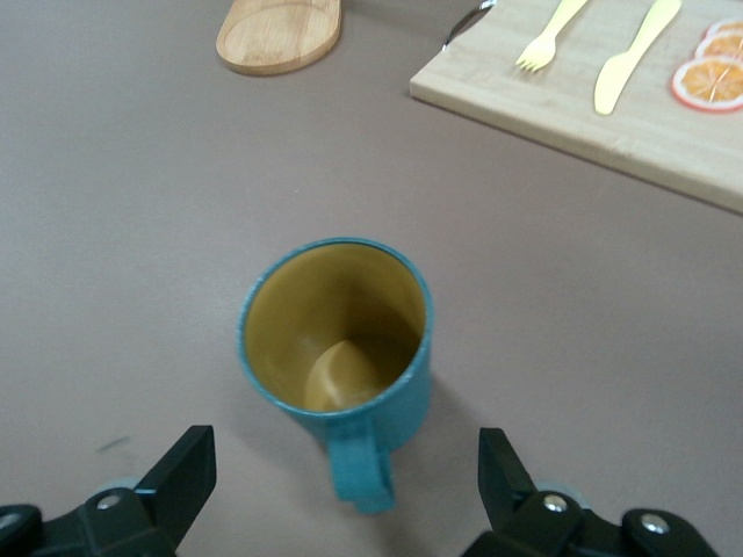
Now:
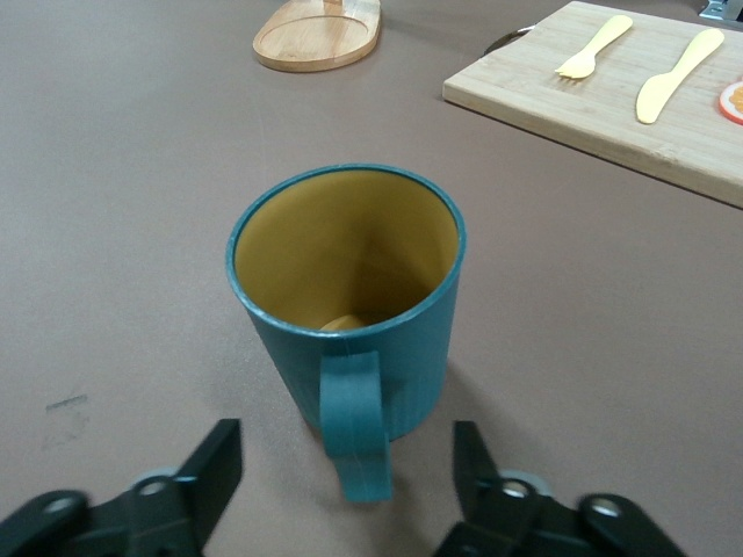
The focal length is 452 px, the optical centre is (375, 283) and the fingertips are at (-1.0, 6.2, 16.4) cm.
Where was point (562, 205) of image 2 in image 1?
[528, 208]
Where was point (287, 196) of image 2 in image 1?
[277, 276]
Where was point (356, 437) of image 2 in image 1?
[359, 488]
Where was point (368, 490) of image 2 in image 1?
[374, 507]
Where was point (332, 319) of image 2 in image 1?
[330, 346]
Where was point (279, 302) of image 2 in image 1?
[283, 353]
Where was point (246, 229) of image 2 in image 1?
[249, 316]
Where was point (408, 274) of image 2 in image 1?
[388, 309]
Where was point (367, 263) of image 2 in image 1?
[353, 302]
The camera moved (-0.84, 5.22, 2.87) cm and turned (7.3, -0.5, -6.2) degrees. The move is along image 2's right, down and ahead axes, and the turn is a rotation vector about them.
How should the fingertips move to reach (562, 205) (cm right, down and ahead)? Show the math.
In image 1: (528, 208)
Lens distortion: small
With the camera's turn undone = (528, 208) rotated by (-7.3, 0.5, 6.2) degrees = (535, 283)
Shift in y = 283 - 205 = 78 px
Pixels from centre = 283 - 283 = 0 px
Depth = (focal length × move down - pixels from centre × move ahead) / shift = (452 × 5.22 - 0 × 2.87) / 78 = (2359.44 - 0) / 78 = 2359.44 / 78 = 30.2 cm
Right of the camera ≈ 12.7 cm
Down from the camera ≈ -5.2 cm
Offset = (right, down, depth) - fingertips = (12.7, -5.2, 30.2) - (-1.0, 6.2, 16.4) = (13.7, -11.4, 13.8) cm
Would the fingertips close on that exact spot? no
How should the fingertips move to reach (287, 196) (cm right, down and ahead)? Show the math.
In image 1: (277, 276)
Lens distortion: small
With the camera's turn undone = (277, 276) rotated by (-7.3, 0.5, 6.2) degrees = (279, 323)
Shift in y = 323 - 196 = 127 px
Pixels from centre = 323 - 283 = 40 px
Depth = (focal length × move down - pixels from centre × move ahead) / shift = (452 × 5.22 - 40 × 2.87) / 127 = (2359.44 - 114.8) / 127 = 2244.64 / 127 = 17.7 cm
Right of the camera = (x - centre x) × depth / focal length = (287 - 375) × 17.7 / 452 = -3.4 cm
Down from the camera = (y - centre y) × depth / focal length = (196 - 283) × 17.7 / 452 = -3.4 cm
Offset = (right, down, depth) - fingertips = (-3.4, -3.4, 17.7) - (-1.0, 6.2, 16.4) = (-2.4, -9.6, 1.3) cm
Would the fingertips close on that exact spot? no
